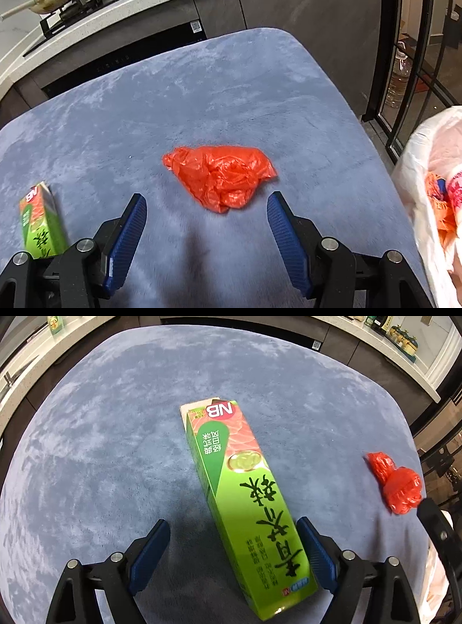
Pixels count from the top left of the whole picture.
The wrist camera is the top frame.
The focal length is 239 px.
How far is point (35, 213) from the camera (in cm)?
18.3
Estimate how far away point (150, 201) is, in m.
0.197
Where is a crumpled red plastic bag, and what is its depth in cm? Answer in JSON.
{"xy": [223, 174], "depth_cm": 15.3}
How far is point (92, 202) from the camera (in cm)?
21.1
